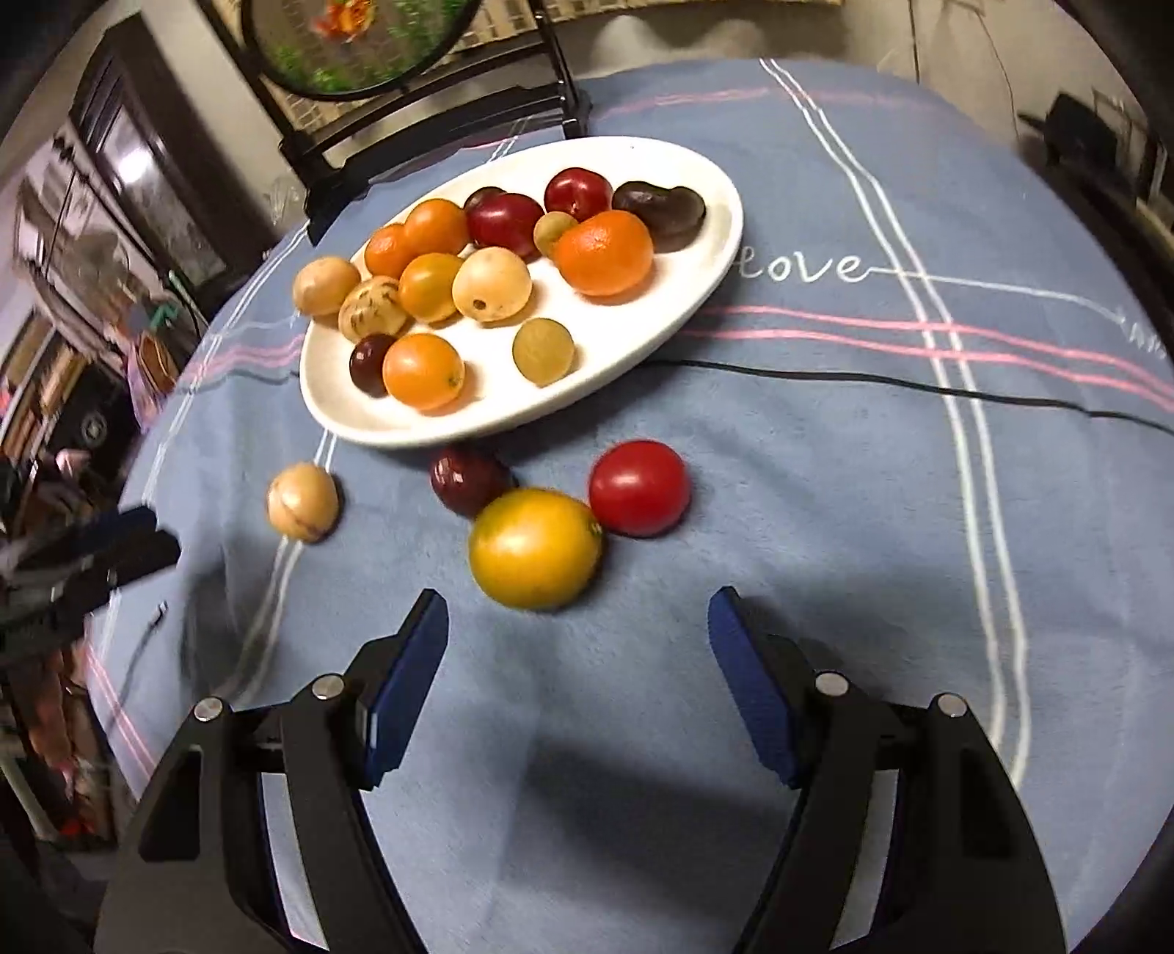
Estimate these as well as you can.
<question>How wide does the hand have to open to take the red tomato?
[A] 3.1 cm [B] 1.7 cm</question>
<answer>[A] 3.1 cm</answer>
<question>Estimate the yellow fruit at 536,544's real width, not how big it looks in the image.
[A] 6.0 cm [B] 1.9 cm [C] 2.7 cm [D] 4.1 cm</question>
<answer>[D] 4.1 cm</answer>
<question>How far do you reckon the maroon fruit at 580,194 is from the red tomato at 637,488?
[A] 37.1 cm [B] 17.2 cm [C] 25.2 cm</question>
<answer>[B] 17.2 cm</answer>
